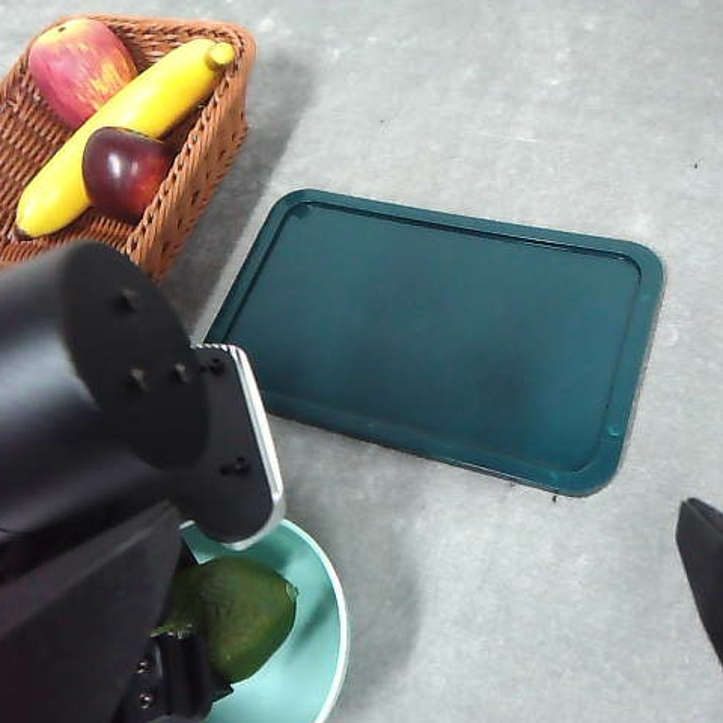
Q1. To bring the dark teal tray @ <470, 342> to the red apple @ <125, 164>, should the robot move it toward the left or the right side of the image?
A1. left

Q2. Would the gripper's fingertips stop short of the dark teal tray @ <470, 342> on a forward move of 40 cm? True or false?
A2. false

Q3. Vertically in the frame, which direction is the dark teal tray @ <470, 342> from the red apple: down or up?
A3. down

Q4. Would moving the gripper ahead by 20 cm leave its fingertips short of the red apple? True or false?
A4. true

